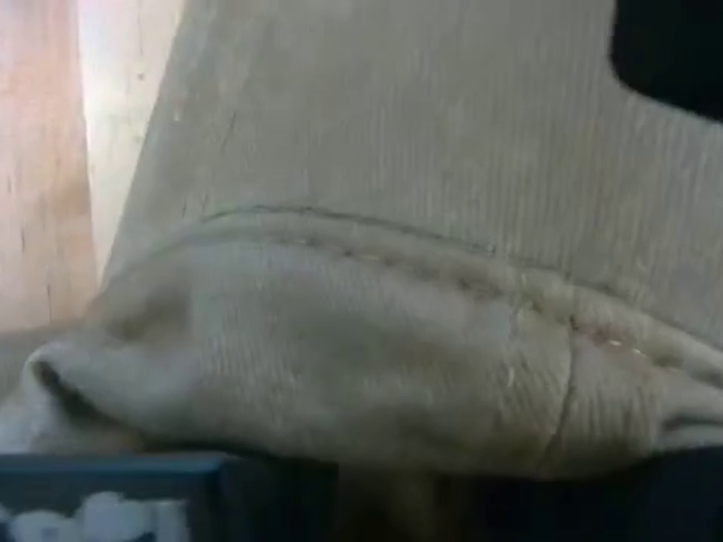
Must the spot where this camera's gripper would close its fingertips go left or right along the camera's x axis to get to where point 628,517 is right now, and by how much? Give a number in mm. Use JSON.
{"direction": "right", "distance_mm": 18}

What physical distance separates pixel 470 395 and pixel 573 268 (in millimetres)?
23

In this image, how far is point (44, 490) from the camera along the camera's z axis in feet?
0.116

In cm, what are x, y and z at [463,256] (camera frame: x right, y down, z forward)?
(1.4, -0.2, 6.9)

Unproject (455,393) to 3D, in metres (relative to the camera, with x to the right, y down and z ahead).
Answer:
(0.012, 0.016, 0.063)

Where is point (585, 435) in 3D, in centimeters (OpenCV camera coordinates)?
(2.7, 2.0, 6.0)

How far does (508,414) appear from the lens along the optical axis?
63 millimetres

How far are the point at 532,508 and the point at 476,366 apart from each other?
25mm

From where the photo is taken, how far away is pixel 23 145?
112 mm

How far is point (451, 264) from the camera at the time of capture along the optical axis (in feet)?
0.227

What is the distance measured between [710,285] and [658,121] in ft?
0.078

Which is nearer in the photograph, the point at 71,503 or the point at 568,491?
the point at 71,503

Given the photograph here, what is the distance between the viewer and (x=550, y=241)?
0.069 m

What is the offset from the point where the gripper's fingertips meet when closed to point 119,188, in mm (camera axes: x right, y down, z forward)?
(-65, -37, 1)

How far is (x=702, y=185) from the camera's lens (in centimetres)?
6.7

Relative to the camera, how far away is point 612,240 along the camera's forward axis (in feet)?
0.221

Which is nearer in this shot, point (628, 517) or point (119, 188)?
point (628, 517)

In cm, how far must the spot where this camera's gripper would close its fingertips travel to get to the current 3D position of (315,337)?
4.6

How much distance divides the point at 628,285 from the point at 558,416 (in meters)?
0.021

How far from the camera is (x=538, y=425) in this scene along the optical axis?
62 mm

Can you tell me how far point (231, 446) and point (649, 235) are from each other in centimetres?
6.2

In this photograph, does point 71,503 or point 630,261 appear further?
point 630,261

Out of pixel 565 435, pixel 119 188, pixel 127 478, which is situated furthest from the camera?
pixel 119 188

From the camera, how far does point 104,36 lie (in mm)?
113

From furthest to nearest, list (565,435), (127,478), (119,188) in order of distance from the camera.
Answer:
1. (119,188)
2. (565,435)
3. (127,478)
